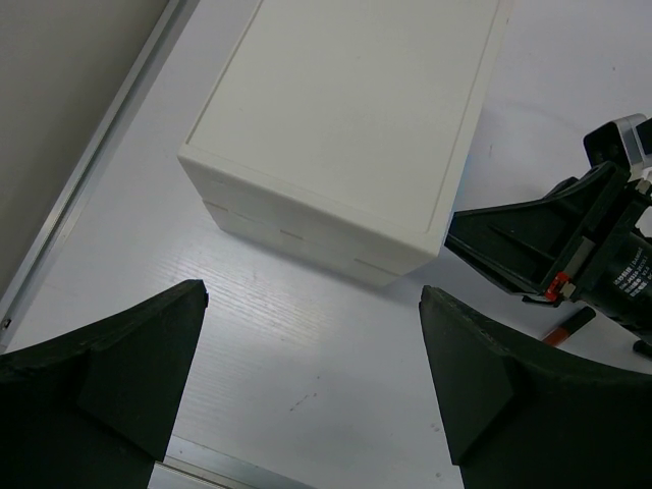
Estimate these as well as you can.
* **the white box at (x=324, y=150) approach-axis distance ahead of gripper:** 122 millimeters
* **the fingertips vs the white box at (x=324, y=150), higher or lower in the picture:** lower
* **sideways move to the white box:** 4 millimeters to the right
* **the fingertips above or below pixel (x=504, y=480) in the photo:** above
